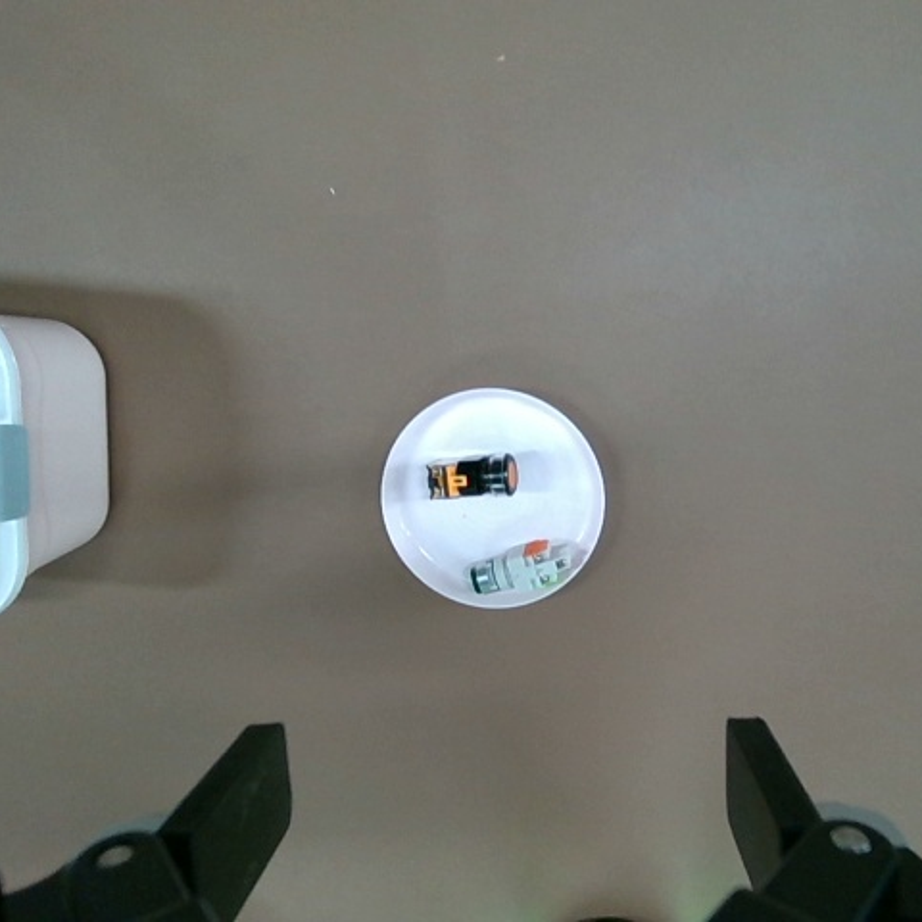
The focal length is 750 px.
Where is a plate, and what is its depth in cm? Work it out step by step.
Location: (442, 536)
Opposite edges: (416, 575), (569, 422)
Size in the image = sqrt((569 - 416)^2 + (575 - 422)^2) = 216 px
Real size: about 18.4 cm
Depth = focal length * real size / size in the image = 750 * 18.4 / 216 = 63.9 cm
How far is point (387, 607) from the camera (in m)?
0.651
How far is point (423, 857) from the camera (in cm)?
69.1
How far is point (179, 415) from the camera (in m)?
0.633
